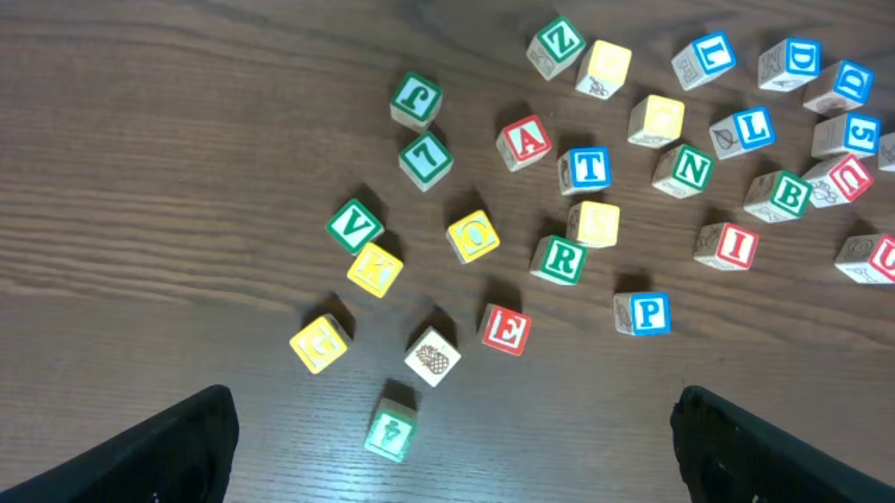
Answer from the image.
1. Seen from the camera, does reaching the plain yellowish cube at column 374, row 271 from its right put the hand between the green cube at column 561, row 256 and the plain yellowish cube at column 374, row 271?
Yes.
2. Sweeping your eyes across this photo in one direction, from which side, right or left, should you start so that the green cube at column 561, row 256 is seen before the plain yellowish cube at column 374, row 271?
Right.
